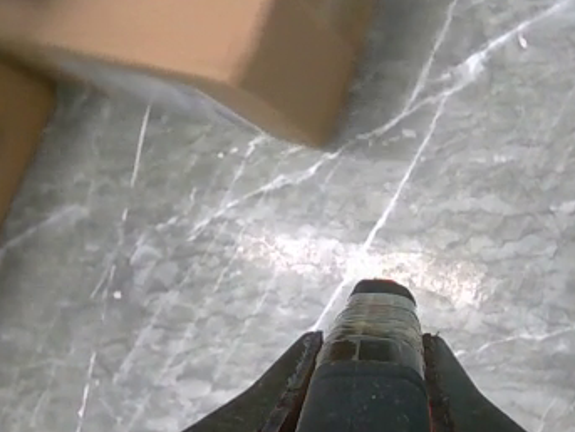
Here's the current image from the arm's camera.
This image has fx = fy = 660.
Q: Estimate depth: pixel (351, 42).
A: 0.41 m
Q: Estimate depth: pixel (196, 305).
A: 0.44 m
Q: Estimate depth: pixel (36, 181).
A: 0.54 m
